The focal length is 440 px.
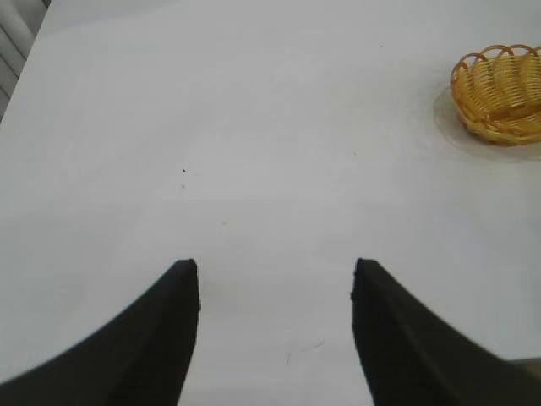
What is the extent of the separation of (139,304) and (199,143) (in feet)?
1.191

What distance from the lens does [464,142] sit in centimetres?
44.2

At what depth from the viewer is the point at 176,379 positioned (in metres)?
0.102

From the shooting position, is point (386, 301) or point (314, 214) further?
point (314, 214)

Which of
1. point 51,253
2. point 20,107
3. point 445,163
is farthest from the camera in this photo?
point 20,107

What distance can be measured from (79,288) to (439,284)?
0.292 metres

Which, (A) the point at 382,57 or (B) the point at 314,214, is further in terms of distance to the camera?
(A) the point at 382,57

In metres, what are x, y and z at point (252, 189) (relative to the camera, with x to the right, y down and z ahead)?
(-0.022, -0.002, 0.412)

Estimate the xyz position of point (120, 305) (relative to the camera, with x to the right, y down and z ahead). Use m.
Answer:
(-0.124, 0.091, 0.350)

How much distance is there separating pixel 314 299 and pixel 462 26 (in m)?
0.410

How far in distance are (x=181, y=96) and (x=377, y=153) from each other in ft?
0.730

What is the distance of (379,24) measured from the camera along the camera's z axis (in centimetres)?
55.6

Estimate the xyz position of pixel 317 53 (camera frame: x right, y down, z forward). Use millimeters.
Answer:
(50, -166, 525)

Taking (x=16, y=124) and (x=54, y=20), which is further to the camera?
(x=54, y=20)

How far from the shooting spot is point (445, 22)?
0.557 meters

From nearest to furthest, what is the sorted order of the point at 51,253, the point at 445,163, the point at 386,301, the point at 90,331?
1. the point at 386,301
2. the point at 90,331
3. the point at 51,253
4. the point at 445,163

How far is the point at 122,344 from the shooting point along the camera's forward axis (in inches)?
3.10

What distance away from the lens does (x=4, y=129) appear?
0.461 metres

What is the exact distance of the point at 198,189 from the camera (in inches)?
16.26

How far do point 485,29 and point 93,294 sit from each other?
0.534 m

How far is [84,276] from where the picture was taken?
0.365 meters

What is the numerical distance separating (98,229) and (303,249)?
0.182 m

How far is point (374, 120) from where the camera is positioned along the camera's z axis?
1.513 feet
